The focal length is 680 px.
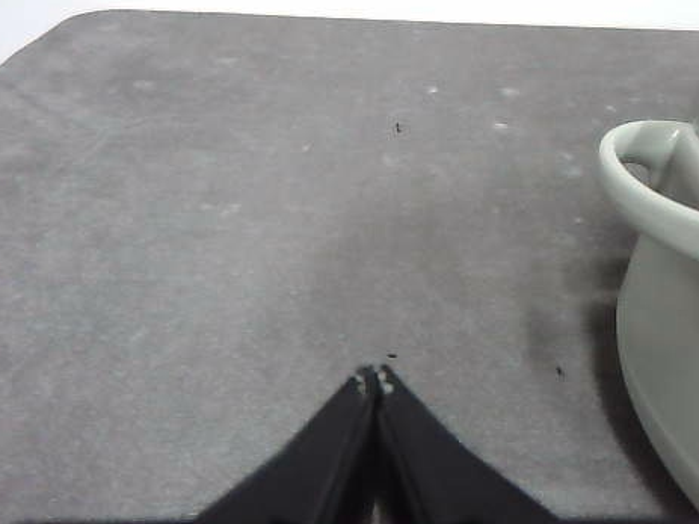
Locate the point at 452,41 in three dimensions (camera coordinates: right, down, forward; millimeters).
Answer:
(102, -219, 674)

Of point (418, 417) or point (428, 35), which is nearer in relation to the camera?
point (418, 417)

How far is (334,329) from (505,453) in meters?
0.097

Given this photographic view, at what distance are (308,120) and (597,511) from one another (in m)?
0.356

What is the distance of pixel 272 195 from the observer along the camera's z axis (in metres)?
0.420

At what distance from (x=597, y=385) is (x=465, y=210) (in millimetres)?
148

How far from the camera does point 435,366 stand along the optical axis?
29.9 centimetres

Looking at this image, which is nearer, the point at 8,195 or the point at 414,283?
the point at 414,283

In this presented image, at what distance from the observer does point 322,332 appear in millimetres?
316

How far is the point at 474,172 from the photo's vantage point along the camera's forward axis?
449 mm

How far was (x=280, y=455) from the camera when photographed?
9.5cm

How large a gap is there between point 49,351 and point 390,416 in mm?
240

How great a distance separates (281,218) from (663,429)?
238mm

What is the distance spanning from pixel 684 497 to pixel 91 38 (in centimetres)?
63.5

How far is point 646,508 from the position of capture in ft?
0.792

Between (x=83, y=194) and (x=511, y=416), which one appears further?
(x=83, y=194)

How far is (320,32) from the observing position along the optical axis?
69.1cm

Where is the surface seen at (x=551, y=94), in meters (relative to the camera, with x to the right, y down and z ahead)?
(0.168, -0.140, 0.563)

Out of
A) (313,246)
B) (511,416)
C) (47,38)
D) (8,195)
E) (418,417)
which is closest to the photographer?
(418,417)

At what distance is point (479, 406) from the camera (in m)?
0.280

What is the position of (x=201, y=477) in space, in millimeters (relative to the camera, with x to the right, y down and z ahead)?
(-53, 78, 251)

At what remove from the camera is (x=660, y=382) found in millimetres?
228

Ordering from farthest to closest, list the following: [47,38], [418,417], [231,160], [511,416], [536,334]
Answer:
[47,38]
[231,160]
[536,334]
[511,416]
[418,417]
